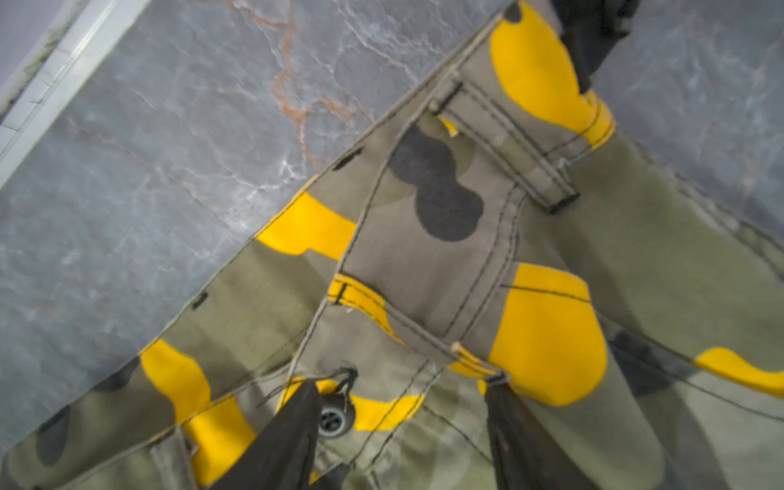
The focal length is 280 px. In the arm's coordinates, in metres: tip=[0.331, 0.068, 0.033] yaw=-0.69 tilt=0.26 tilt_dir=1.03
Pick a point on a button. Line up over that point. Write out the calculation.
Button: pixel (335, 417)
Spot straight below the gripper: (395, 353)
Offset right in the picture ≈ -0.021 m
Offset up in the picture ≈ -0.008 m
Picture right, in the arm's axes = (cos(yaw), sin(yaw)) = (cos(-0.69), sin(-0.69)) = (0.771, -0.637)
Picture up, in the arm's axes = (-sin(yaw), cos(yaw)) = (0.637, 0.771)
Move = offset right × picture right + offset up × picture up = -0.021 × (0.771, -0.637) + (-0.008) × (0.637, 0.771) = (-0.021, 0.007) m
Target = tip + move = (0.331, 0.068) + (-0.021, 0.007) = (0.310, 0.075) m
Length of the move = √((-0.021)² + 0.007²) = 0.022 m
Lined up to begin with (within 0.02 m)? 0.022 ≥ 0.02, so no
